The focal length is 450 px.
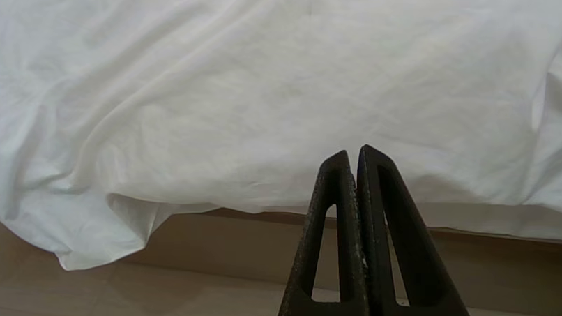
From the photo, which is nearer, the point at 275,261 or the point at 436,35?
the point at 436,35

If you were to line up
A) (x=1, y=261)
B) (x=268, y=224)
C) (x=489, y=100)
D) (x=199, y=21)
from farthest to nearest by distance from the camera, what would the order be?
(x=1, y=261), (x=268, y=224), (x=199, y=21), (x=489, y=100)

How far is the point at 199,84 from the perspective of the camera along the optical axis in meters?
0.38

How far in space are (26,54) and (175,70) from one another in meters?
0.17

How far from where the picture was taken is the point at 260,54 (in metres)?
0.37

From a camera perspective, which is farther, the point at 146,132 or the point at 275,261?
the point at 275,261

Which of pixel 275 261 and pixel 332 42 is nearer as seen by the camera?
pixel 332 42

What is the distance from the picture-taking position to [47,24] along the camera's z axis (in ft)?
1.49

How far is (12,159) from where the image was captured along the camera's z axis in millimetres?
456

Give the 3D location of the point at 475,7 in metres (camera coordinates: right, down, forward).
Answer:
(0.143, -0.110, 0.329)

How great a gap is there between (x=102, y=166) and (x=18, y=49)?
0.458ft

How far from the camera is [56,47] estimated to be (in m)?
0.45

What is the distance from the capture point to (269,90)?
36.8cm

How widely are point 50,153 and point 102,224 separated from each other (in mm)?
88

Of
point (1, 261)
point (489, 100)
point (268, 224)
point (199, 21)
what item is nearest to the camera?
point (489, 100)

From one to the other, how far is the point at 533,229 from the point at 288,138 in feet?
1.04

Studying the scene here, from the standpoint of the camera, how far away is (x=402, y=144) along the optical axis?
35.2 cm

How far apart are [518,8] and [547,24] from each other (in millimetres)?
24

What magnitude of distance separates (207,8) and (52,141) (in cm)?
20.6

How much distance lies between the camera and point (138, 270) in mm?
939

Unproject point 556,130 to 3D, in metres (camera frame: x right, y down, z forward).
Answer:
(0.226, -0.022, 0.358)

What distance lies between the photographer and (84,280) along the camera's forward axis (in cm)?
94.5

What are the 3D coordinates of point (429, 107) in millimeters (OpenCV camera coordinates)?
(114, -38, 342)
